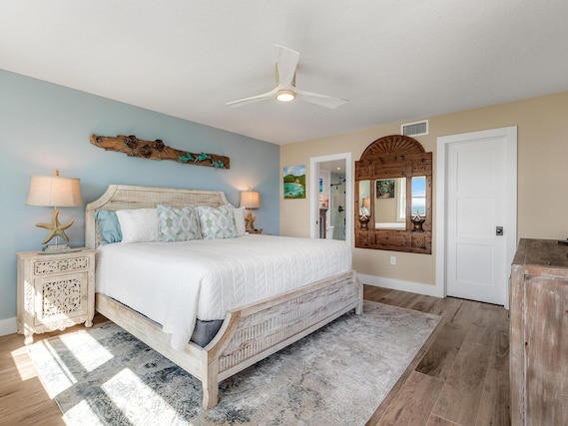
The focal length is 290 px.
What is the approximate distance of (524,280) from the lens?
1.30 m

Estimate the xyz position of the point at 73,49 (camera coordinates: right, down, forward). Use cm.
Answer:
(-171, -133, 226)

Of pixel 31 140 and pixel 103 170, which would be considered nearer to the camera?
pixel 31 140

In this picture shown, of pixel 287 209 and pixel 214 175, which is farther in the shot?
pixel 287 209

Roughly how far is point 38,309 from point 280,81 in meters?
2.80

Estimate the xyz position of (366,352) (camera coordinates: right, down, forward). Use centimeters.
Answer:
(68, 115, 241)

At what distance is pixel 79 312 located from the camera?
8.68 ft

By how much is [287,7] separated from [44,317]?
3.12m

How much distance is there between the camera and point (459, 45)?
7.50ft

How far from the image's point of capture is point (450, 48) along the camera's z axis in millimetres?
2329

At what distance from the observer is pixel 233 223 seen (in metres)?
3.81

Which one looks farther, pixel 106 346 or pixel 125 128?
pixel 125 128

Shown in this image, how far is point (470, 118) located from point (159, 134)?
13.2 ft

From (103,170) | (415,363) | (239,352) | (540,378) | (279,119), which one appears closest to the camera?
(540,378)

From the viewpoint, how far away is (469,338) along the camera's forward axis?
2.73 metres

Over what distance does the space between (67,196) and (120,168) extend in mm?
913

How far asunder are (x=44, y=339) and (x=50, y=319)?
0.20 m

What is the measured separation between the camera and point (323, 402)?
1.78 meters

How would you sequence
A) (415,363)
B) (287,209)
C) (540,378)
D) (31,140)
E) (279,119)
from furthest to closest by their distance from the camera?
(287,209) → (279,119) → (31,140) → (415,363) → (540,378)

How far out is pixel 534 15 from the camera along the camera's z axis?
1.95 meters

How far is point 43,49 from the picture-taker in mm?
2256

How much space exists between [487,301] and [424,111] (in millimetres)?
2564

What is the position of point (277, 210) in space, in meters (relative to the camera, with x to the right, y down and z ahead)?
(-0.15, -0.06, 5.71)
